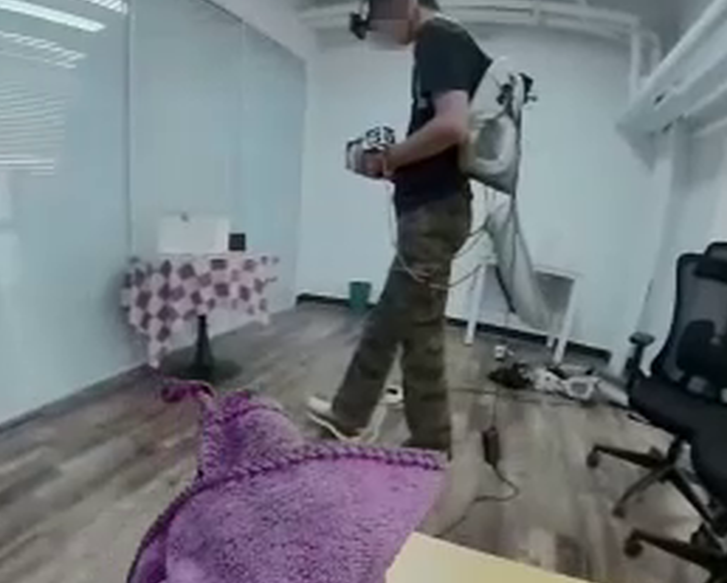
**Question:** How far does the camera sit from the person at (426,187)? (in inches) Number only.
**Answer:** 52.1

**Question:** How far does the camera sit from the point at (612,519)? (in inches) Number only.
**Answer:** 57.5

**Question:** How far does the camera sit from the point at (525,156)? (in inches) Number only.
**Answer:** 152.2

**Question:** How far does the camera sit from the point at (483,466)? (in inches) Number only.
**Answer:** 68.6

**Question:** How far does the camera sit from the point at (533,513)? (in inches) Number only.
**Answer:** 56.9

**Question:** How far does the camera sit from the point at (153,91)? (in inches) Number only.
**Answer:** 91.2

